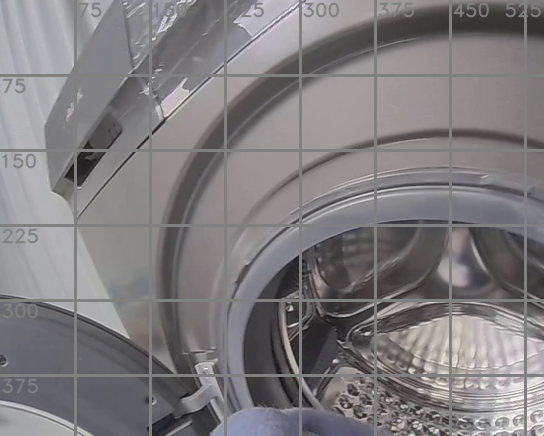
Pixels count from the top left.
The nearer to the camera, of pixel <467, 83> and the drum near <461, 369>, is pixel <467, 83>.
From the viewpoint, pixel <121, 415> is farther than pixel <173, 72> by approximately 1.8 inches.
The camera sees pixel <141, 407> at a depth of 9.9 inches.
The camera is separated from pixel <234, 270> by 9.1 inches.
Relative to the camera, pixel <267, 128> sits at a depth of 7.4 inches.
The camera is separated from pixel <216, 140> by 8.0 inches.
